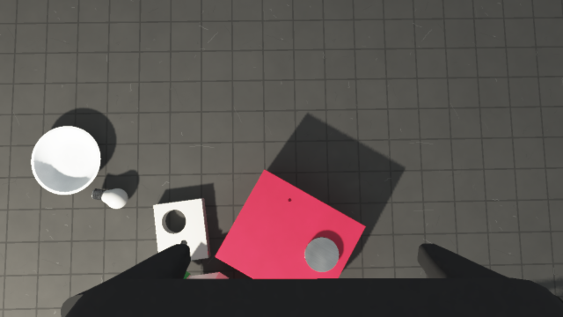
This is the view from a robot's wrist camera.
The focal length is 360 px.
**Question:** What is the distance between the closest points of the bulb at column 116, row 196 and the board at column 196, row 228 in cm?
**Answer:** ~4 cm

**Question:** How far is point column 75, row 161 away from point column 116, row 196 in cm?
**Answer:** ~8 cm

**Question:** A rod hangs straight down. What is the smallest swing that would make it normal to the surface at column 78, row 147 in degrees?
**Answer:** ~3°

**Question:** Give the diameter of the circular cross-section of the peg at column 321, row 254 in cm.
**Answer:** ~4 cm

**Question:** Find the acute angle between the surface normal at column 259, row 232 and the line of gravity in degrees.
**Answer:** ~0°

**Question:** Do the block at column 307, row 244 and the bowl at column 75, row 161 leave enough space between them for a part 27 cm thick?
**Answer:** nope

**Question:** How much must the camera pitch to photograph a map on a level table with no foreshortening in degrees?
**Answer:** ~5°

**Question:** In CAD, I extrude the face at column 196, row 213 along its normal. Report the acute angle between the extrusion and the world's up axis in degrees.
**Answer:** ~0°

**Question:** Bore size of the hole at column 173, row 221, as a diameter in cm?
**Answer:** ~3 cm

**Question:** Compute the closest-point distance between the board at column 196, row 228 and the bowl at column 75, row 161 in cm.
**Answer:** ~8 cm

